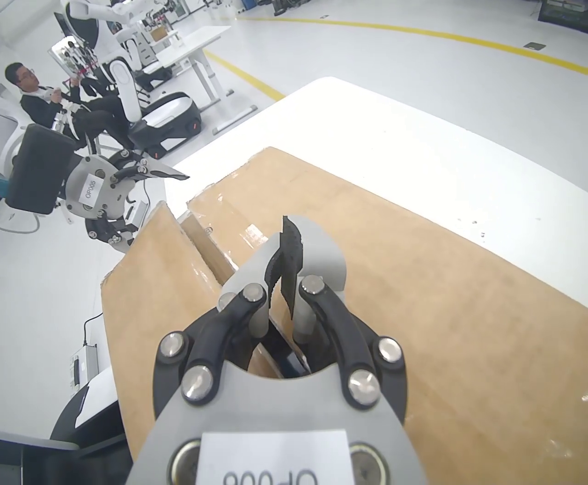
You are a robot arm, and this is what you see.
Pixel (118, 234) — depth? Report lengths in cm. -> Its depth is about 26.7 centimeters.
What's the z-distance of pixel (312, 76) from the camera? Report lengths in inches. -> Estimated at 77.6 inches.
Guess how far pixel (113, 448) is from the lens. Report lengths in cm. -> The camera is 56.4 centimeters from pixel (113, 448).
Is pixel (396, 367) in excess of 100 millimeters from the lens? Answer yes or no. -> No
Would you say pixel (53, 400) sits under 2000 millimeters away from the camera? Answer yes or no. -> Yes
